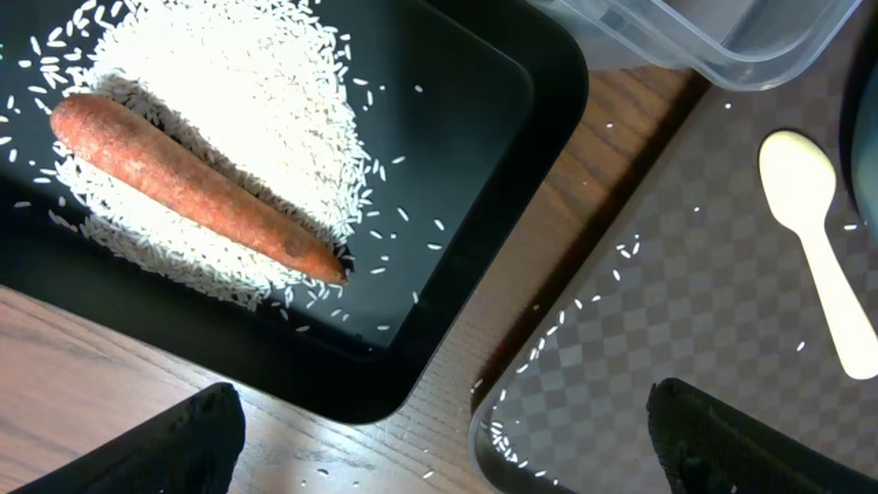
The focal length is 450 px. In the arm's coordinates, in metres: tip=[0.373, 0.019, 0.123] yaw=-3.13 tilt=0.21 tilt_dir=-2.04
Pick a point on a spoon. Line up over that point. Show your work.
Spoon: at (797, 170)
Where the gripper would land: (414, 247)
Gap right in the image ~ 0.191 m
Gap up in the image ~ 0.039 m
Image right, in the arm's axes = (cos(yaw), sin(yaw)) = (cos(-3.13), sin(-3.13)) = (-1.000, -0.012)
Image up, in the arm's axes = (-sin(yaw), cos(yaw)) = (0.012, -1.000)
Move = gap right * image right + gap up * image up = 0.191 * (-1.000, -0.012) + 0.039 * (0.012, -1.000) = (-0.191, -0.041) m
Goal = tip + move = (0.373, 0.019) + (-0.191, -0.041) = (0.182, -0.022) m
Length of the move = sqrt((-0.191)**2 + (-0.041)**2) = 0.195 m
Already lined up (within 0.02 m)? 0.195 >= 0.02, so no
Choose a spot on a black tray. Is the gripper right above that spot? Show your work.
Black tray: at (480, 131)
Where the gripper would land: (414, 247)
Gap right in the image ~ 0.031 m
Gap up in the image ~ 0.056 m
Image right, in the arm's axes = (cos(yaw), sin(yaw)) = (cos(-3.13), sin(-3.13)) = (-1.000, -0.012)
Image up, in the arm's axes = (-sin(yaw), cos(yaw)) = (0.012, -1.000)
Move = gap right * image right + gap up * image up = 0.031 * (-1.000, -0.012) + 0.056 * (0.012, -1.000) = (-0.030, -0.056) m
Goal = tip + move = (0.373, 0.019) + (-0.030, -0.056) = (0.343, -0.037) m
Length of the move = sqrt((-0.030)**2 + (-0.056)**2) = 0.064 m
Lined up (within 0.02 m)? 0.064 >= 0.02, so no
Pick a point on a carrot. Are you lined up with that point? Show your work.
Carrot: at (111, 137)
Where the gripper would land: (414, 247)
Gap right in the image ~ -0.116 m
Gap up in the image ~ 0.052 m
Image right, in the arm's axes = (cos(yaw), sin(yaw)) = (cos(-3.13), sin(-3.13)) = (-1.000, -0.012)
Image up, in the arm's axes = (-sin(yaw), cos(yaw)) = (0.012, -1.000)
Move = gap right * image right + gap up * image up = -0.116 * (-1.000, -0.012) + 0.052 * (0.012, -1.000) = (0.117, -0.051) m
Goal = tip + move = (0.373, 0.019) + (0.117, -0.051) = (0.490, -0.032) m
Length of the move = sqrt(0.117**2 + (-0.051)**2) = 0.128 m
Lined up (within 0.02 m)? 0.128 >= 0.02, so no
